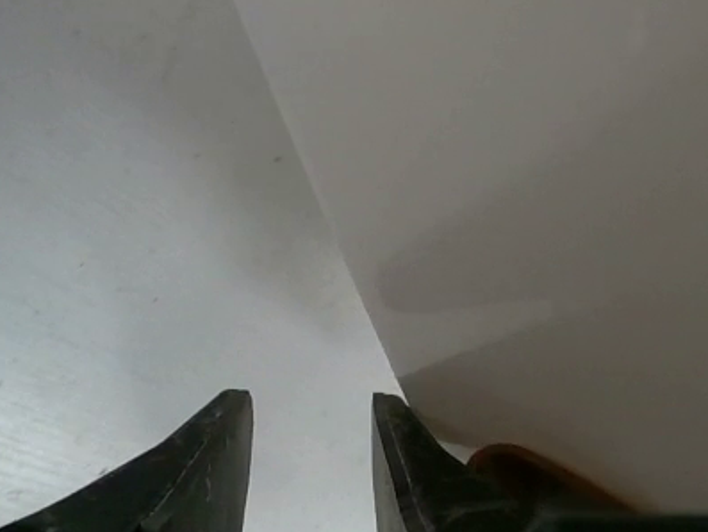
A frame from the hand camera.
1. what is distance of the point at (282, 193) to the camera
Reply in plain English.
Depth: 283 millimeters.
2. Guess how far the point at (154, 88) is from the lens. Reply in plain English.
Close to 241 millimeters.
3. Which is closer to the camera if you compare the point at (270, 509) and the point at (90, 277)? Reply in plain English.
The point at (90, 277), I think.
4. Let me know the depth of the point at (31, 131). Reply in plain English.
220 millimeters or so.
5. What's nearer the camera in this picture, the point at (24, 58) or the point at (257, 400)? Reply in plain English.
The point at (24, 58), by the look of it.
